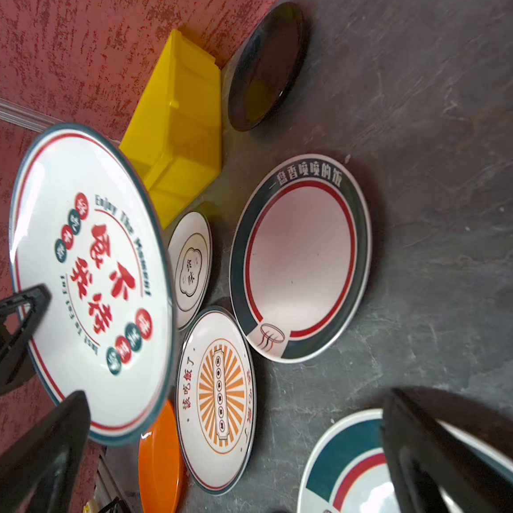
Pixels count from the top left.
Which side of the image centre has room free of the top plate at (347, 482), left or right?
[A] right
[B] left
B
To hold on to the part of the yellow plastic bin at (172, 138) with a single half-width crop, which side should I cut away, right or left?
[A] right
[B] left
A
